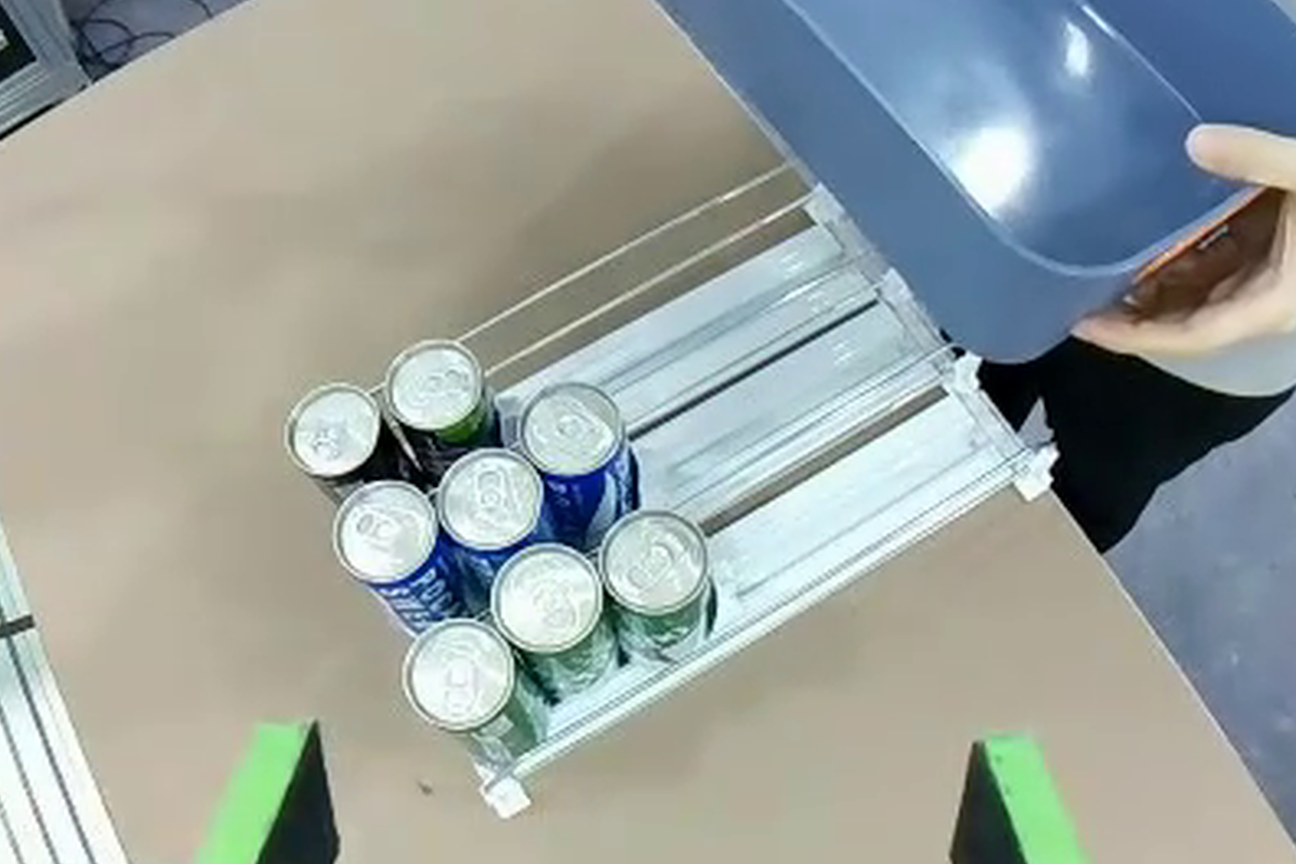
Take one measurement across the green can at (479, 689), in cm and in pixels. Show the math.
Real size ≈ 4.8 cm
Opposite edges: (426, 722), (515, 668)
Apparent size = √((515 − 426)² + (722 − 668)²) = 104 px
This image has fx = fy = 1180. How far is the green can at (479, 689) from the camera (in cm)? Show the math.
Depth = focal length × real size ÷ apparent size = 1180 × 4.8 ÷ 104 = 54.5 cm
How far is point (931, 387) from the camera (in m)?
0.71
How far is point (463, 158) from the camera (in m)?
0.81
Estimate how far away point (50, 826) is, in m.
0.78
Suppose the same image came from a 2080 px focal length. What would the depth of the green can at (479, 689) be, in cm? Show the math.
Depth = focal length × real size ÷ apparent size = 2080 × 4.8 ÷ 104 = 96.0 cm
